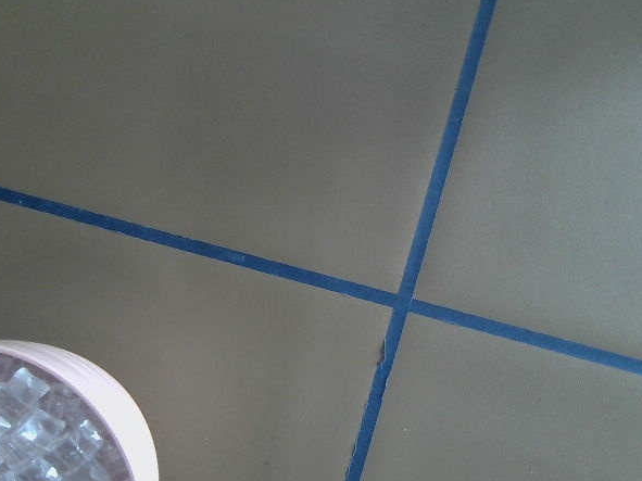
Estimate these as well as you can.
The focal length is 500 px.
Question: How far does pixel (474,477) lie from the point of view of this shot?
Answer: Approx. 36 cm.

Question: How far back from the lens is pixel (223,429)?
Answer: Approx. 37 cm.

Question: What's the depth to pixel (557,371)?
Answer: Approx. 35 cm.

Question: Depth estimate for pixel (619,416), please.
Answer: Approx. 35 cm.

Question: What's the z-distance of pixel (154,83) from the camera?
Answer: Approx. 36 cm.

